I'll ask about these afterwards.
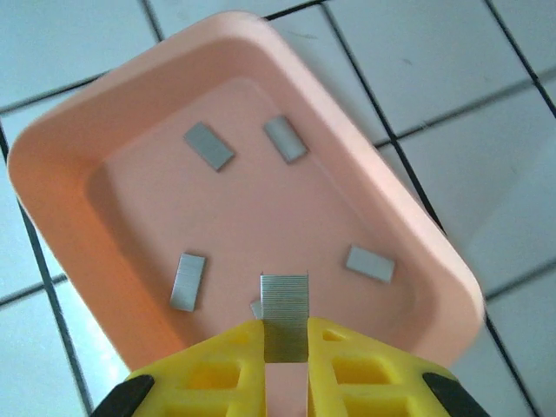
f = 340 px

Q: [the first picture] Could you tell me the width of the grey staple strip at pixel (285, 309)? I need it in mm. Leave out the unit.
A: 12
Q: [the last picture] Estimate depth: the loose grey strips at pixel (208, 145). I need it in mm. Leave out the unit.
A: 186
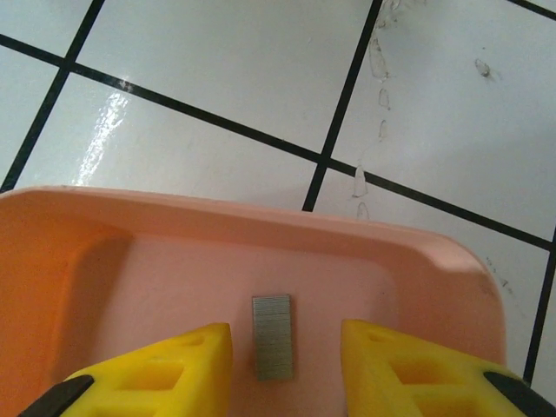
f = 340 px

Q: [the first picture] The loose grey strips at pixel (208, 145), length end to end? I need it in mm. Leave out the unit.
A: 29
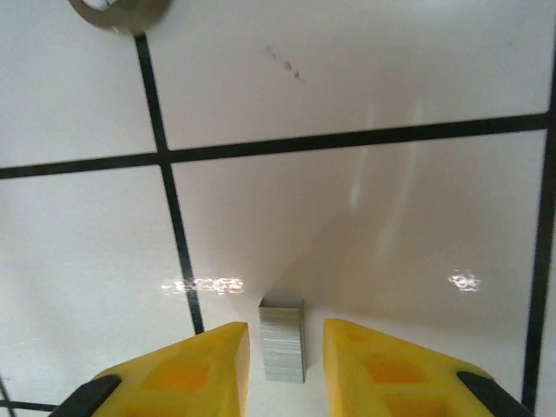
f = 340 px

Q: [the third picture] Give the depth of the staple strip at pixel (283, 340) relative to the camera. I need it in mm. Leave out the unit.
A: 110
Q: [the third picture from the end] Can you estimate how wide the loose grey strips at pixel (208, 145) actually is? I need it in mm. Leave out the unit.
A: 15
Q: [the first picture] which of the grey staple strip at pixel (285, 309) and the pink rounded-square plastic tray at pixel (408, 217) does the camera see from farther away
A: pink rounded-square plastic tray
